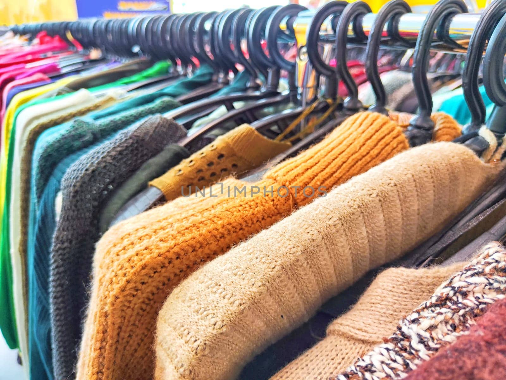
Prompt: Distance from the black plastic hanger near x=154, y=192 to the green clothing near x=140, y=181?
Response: Somewhere around 31 millimetres.

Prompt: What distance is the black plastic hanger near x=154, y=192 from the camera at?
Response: Approximately 500 millimetres.

